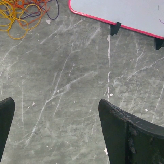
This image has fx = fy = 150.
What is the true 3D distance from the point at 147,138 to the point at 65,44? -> 35.4 centimeters.
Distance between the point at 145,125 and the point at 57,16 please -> 38.7 centimeters.
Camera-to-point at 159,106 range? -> 45.2 centimeters.
